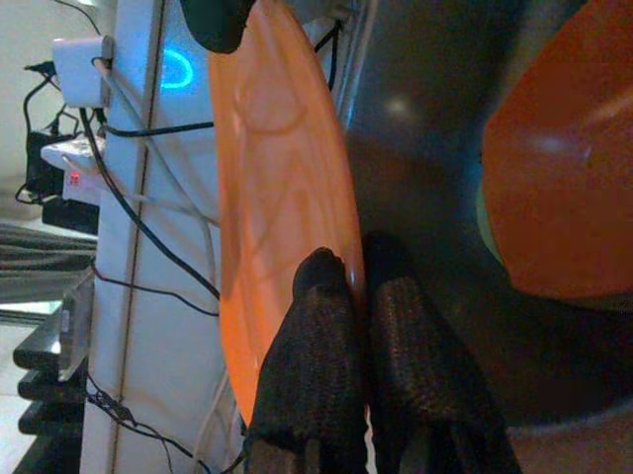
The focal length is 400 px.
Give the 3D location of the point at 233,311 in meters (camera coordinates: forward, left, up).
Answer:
(0.258, 0.056, -0.046)

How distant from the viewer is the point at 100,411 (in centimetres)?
51.5

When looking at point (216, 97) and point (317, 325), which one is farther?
point (216, 97)

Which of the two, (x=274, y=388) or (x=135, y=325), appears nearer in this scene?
(x=274, y=388)

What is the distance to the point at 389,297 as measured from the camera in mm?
72

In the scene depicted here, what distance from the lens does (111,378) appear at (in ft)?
1.70

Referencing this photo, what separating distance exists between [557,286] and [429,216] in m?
0.15

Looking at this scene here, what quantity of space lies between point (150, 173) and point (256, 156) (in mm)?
301

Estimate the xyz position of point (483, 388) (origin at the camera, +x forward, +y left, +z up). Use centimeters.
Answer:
(6.1, -2.5, -2.3)

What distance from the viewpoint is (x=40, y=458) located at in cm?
61.6

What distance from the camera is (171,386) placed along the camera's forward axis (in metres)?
0.55

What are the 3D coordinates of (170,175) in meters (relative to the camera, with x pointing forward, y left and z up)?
(0.419, 0.157, 0.069)

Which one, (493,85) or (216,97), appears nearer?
(216,97)

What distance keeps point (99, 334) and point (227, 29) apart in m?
0.48

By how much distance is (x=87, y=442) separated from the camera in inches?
21.11

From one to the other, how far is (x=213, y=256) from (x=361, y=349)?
431 millimetres

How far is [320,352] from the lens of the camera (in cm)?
6.3

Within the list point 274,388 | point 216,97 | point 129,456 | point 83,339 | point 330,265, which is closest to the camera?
point 274,388

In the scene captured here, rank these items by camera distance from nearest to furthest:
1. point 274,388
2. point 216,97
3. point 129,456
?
point 274,388 → point 216,97 → point 129,456

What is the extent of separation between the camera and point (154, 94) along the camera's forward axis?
43.6cm

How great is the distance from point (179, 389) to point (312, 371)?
0.56 m

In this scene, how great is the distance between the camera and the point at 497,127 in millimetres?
343
